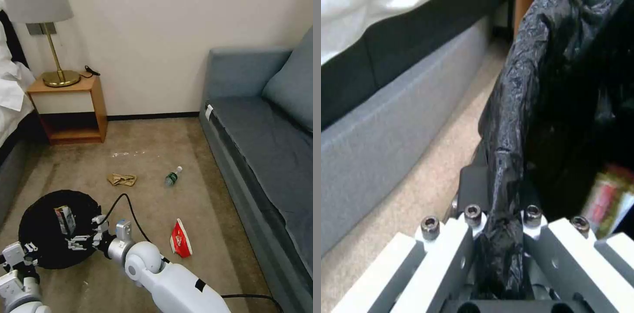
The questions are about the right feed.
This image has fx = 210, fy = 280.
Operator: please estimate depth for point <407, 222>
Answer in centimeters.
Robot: 48.2 centimeters.
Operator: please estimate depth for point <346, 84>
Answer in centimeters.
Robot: 39.3 centimeters.
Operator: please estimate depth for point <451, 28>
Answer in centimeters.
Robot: 66.1 centimeters.
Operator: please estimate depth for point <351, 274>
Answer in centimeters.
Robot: 40.8 centimeters.
